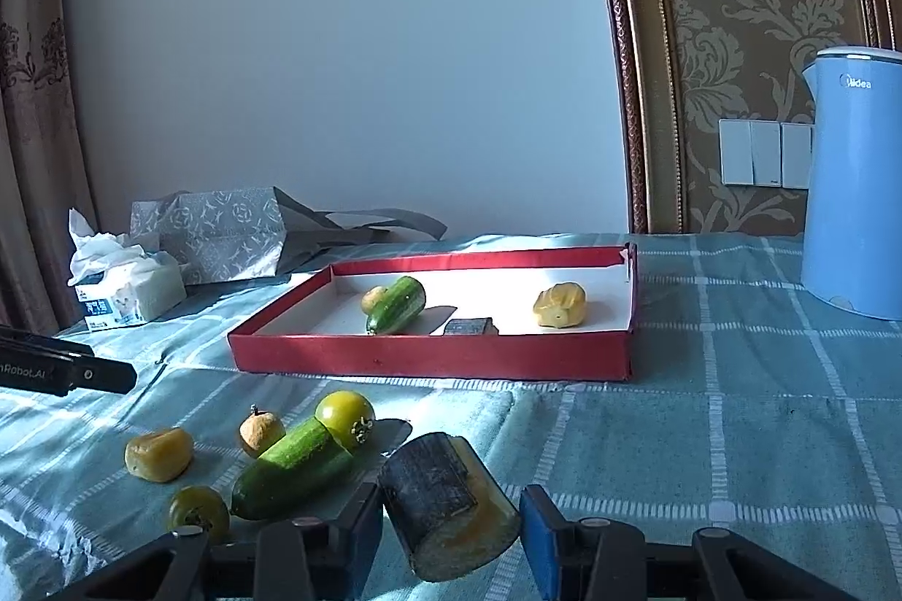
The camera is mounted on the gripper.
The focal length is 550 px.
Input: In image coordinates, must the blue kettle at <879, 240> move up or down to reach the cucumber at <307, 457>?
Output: down
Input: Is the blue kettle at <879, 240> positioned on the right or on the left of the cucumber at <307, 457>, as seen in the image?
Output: right
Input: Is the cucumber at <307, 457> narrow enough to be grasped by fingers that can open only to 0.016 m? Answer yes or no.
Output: No
